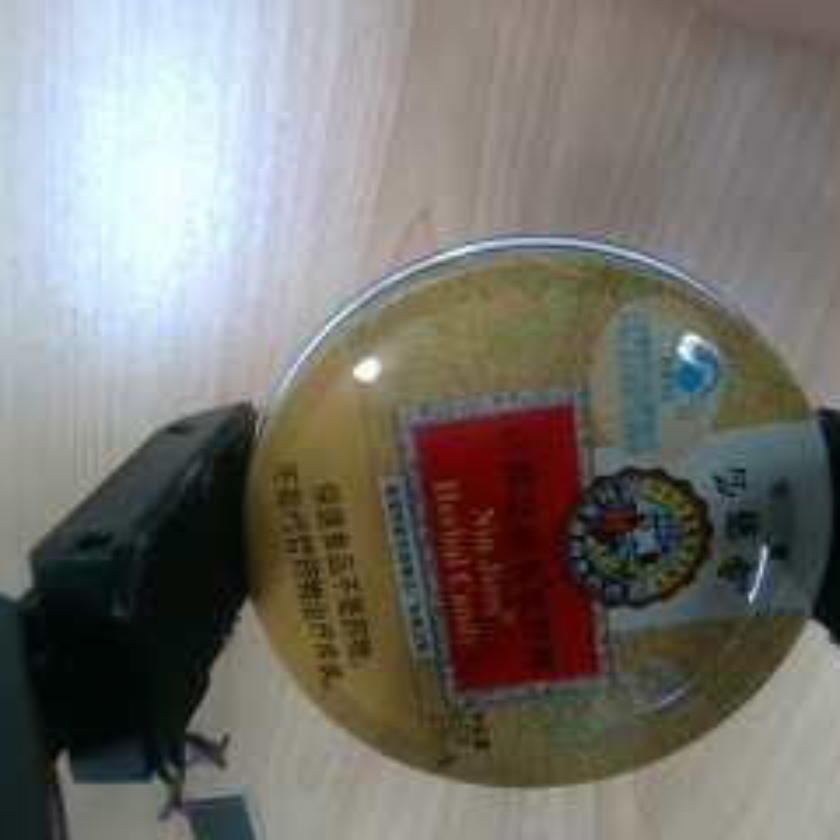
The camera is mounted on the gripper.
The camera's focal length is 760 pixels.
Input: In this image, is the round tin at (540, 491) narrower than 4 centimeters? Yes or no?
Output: no
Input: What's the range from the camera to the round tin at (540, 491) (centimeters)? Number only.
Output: 8.3
